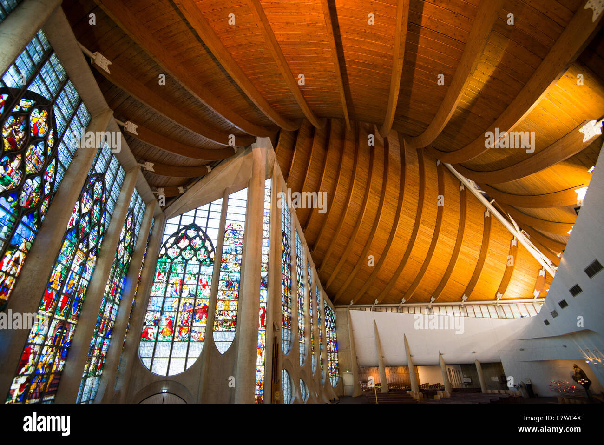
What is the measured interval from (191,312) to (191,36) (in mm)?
9500

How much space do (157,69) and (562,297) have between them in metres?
13.8

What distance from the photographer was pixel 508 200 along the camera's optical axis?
36.4ft

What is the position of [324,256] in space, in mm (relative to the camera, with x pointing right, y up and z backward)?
(1673, -2572, -22594)

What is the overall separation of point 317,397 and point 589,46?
1833 cm

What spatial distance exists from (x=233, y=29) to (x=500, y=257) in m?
19.1

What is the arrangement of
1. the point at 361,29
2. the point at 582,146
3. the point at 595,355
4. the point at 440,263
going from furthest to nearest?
the point at 440,263, the point at 595,355, the point at 361,29, the point at 582,146

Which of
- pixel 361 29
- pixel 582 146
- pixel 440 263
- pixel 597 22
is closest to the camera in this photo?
pixel 597 22

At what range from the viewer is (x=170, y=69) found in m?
7.66

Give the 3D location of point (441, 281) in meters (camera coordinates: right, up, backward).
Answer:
(9.77, -4.14, -20.92)

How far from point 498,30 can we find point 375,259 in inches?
626

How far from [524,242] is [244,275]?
15311mm

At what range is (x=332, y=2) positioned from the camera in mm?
7500

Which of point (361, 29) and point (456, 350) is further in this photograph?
point (456, 350)

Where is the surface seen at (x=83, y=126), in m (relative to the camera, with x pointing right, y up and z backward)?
(-5.57, 2.44, -7.61)

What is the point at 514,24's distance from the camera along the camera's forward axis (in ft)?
20.1

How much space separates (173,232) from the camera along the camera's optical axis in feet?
44.5

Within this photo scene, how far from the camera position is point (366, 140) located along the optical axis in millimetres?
16469

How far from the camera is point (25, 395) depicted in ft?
20.4

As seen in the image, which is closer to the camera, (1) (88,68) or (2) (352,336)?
(1) (88,68)

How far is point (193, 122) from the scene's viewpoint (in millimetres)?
9852

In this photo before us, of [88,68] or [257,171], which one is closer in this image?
[88,68]

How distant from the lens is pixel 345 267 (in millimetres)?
22625
